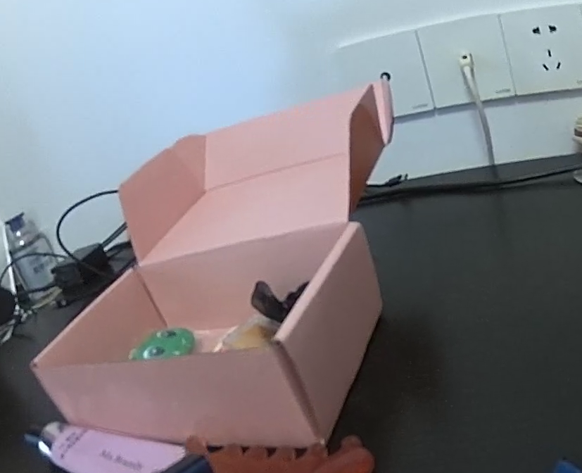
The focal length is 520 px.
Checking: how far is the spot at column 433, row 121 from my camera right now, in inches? roughly 20.6 in
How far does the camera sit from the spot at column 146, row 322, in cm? roughly 35.8 cm
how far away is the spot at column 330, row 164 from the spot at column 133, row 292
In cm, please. roughly 16.7 cm
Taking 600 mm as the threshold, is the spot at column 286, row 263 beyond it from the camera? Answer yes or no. no
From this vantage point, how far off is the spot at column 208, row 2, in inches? roughly 22.2 in
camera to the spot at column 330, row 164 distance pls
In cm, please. roughly 37.8 cm
